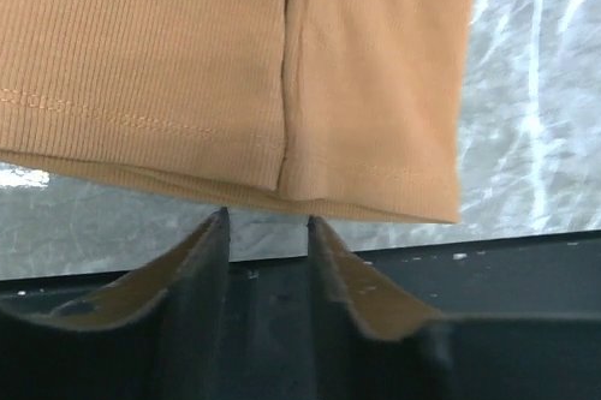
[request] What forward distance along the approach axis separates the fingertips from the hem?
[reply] Still 2.1 cm.
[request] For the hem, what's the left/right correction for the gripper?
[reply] Looks like 2.3 cm left.
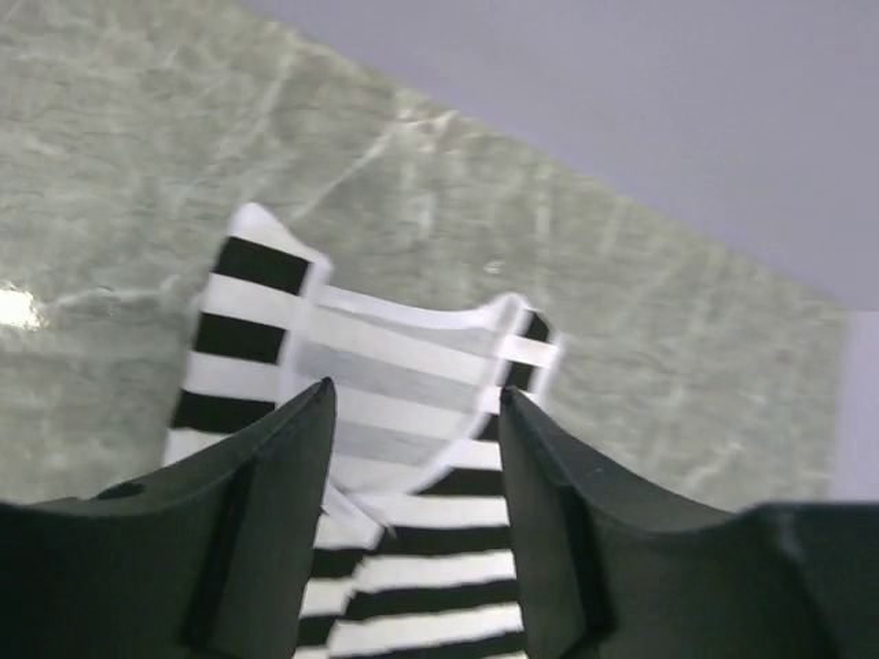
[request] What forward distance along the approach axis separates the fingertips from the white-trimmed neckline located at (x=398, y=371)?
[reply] Still 11.0 cm.
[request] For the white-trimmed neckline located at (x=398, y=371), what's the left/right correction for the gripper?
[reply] Looks like 1.9 cm left.
